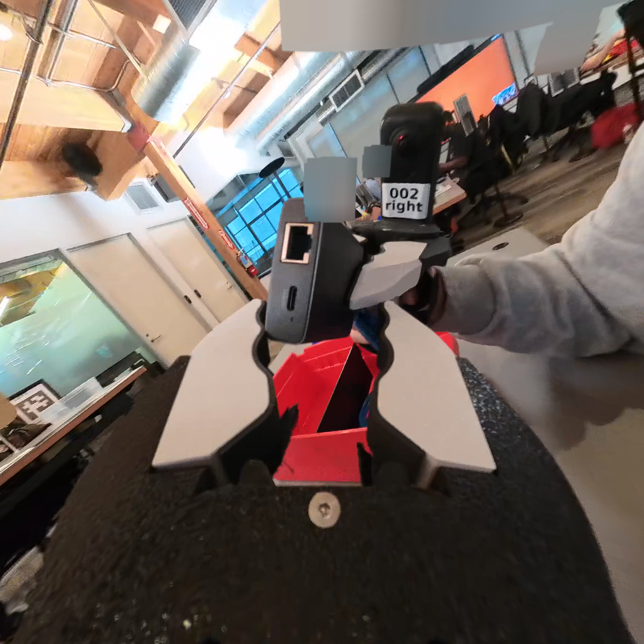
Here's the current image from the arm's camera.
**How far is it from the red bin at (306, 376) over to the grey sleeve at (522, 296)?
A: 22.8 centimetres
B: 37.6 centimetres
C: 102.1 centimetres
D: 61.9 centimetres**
B: 37.6 centimetres

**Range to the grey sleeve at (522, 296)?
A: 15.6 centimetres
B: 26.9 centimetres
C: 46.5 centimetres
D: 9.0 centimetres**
B: 26.9 centimetres

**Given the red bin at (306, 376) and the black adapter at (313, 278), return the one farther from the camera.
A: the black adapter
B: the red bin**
B: the red bin

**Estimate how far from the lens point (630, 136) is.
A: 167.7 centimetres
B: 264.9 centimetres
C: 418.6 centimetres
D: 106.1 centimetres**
B: 264.9 centimetres

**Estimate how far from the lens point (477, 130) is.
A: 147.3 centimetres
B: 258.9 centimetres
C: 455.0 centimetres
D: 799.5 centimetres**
B: 258.9 centimetres

